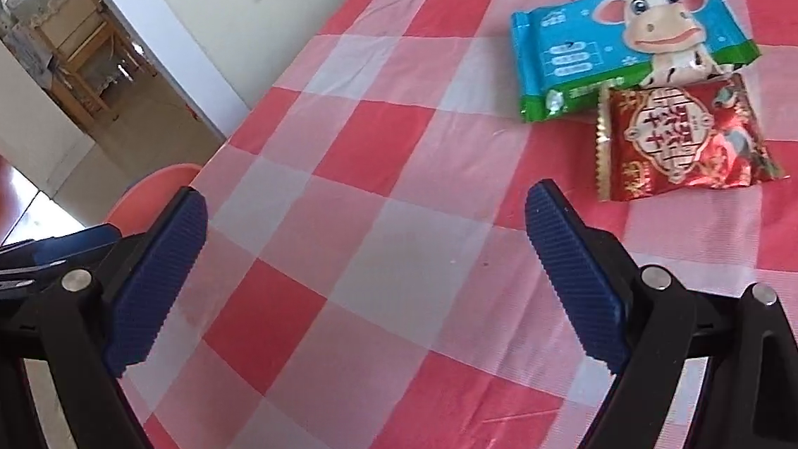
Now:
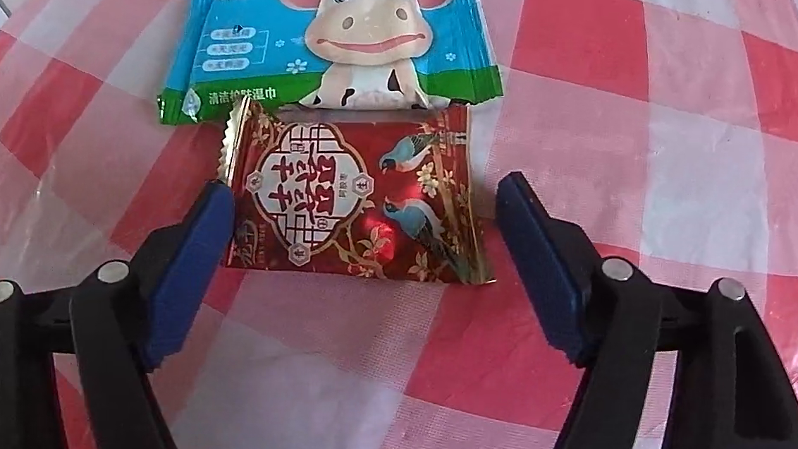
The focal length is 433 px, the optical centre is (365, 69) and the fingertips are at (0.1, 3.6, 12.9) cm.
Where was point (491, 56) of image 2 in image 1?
[745, 33]
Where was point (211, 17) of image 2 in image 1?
[541, 40]
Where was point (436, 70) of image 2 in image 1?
[716, 49]
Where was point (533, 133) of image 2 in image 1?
[781, 81]
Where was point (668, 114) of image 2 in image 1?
out of view
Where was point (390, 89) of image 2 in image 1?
[697, 64]
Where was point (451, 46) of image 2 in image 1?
[719, 32]
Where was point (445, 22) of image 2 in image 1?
[709, 18]
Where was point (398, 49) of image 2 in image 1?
[692, 38]
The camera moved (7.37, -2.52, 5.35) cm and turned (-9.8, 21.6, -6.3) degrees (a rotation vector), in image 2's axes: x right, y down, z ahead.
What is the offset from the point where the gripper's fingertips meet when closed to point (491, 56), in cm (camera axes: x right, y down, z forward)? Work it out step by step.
Match in image 1: (745, 33)
Lens distortion: too large to triangulate
Depth ≈ 14.2 cm
Right of the camera ≈ 4.3 cm
Down from the camera ≈ -0.5 cm
Offset = (right, down, depth) − fingertips = (4.3, -0.5, 14.2) − (0.1, 3.6, 12.9) = (4.2, -4.1, 1.3) cm
If I closed now, would that point be between the fingertips? no
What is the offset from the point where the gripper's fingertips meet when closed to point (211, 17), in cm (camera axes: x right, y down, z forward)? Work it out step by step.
Match in image 1: (541, 40)
Lens distortion: too large to triangulate
Depth ≈ 16.4 cm
Right of the camera ≈ -6.2 cm
Down from the camera ≈ -2.1 cm
Offset = (right, down, depth) − fingertips = (-6.2, -2.1, 16.4) − (0.1, 3.6, 12.9) = (-6.3, -5.7, 3.5) cm
If I closed now, would that point be between the fingertips? no
